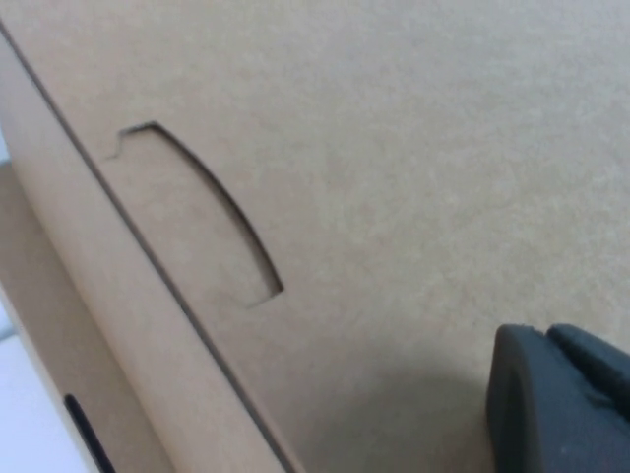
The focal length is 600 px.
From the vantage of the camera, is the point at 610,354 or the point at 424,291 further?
the point at 424,291

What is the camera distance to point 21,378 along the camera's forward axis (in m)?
0.43

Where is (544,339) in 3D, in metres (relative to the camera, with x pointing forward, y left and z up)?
(0.101, -0.038, -0.016)

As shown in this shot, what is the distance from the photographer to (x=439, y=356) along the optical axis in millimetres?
123

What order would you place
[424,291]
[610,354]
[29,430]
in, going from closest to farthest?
[610,354] → [424,291] → [29,430]

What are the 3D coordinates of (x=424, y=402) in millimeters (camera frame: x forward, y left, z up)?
(116, -21, -31)

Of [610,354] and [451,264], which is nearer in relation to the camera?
[610,354]

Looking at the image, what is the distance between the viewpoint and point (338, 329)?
0.407 ft

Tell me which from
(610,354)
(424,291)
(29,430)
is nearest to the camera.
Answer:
(610,354)

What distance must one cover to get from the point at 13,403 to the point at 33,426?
2.4 cm

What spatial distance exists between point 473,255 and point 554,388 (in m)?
0.06

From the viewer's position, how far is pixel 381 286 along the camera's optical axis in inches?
5.19

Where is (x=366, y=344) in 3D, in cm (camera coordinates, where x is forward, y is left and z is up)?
(12.3, -1.0, -2.1)

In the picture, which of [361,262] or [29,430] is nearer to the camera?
[361,262]

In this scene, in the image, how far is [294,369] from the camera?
118 millimetres

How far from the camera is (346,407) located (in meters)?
0.11

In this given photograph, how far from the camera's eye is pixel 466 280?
135 mm

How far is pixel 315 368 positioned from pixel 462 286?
0.129 feet

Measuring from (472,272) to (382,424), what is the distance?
0.141 feet

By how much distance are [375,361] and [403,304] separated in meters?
0.01

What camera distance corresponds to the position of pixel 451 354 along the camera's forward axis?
123 mm

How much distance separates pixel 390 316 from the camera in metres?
0.13
